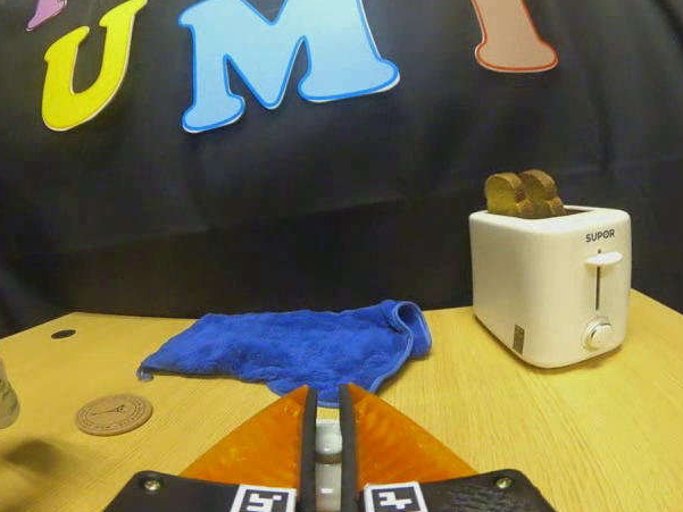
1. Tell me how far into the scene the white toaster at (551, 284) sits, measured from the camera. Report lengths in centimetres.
27.1 centimetres.
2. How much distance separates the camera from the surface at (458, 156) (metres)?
0.493 metres.
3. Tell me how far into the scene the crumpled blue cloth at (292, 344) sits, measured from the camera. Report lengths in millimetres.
401 millimetres.
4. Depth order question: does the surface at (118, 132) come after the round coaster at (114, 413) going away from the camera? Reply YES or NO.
YES.
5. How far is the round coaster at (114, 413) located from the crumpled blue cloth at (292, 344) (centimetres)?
21.8 centimetres.
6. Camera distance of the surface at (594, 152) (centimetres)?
47.7 centimetres.
